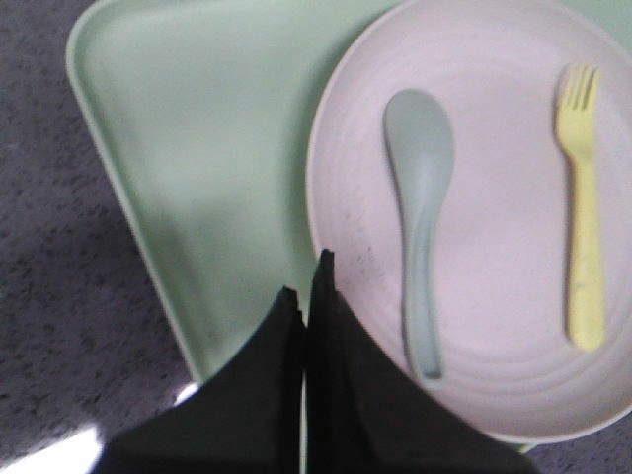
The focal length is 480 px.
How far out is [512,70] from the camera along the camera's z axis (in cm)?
27.9

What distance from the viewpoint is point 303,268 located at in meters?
0.225

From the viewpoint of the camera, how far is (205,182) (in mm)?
216

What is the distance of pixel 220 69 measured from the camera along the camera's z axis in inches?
8.85

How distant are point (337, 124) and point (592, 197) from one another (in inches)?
6.21

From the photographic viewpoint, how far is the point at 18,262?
19.3 cm

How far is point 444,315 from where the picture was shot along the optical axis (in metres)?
0.245

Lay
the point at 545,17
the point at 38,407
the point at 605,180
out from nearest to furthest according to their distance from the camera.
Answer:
the point at 38,407
the point at 545,17
the point at 605,180

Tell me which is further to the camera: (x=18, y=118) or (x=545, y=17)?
(x=545, y=17)

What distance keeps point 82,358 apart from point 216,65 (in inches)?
5.44

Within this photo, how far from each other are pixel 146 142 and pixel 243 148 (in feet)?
0.137

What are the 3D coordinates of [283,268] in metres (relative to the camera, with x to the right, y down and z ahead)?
(-0.015, 0.024, 0.222)

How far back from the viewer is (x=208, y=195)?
0.707 ft

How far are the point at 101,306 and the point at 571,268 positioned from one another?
0.787 feet

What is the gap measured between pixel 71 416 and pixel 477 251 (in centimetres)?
20.1

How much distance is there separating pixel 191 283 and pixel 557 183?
21.0 centimetres

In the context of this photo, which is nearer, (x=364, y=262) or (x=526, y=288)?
(x=364, y=262)

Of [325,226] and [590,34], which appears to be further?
[590,34]

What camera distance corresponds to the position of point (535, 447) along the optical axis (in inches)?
10.17

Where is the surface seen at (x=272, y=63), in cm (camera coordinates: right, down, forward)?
(-2.1, -7.2, 23.3)

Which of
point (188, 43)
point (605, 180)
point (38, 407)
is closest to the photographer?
point (38, 407)

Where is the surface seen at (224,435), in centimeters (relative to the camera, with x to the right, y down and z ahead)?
(-1.1, 2.7, 6.0)

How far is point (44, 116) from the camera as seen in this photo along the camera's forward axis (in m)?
0.202
